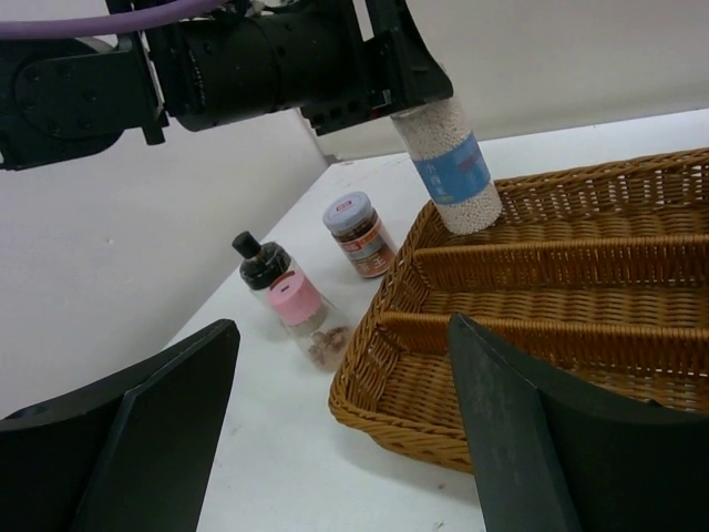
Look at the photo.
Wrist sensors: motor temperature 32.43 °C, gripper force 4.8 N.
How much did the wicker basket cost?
The photo doesn't show what the basket cost, so I can't tell.
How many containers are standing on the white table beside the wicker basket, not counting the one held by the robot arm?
There are two containers standing on the table.
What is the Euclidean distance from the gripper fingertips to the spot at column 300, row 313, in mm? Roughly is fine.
around 281 mm
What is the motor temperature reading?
The motor temperature reading is 32.43 °C.
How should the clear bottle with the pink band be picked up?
Grip it gently but firmly around its body and keep it upright so that nothing spills.
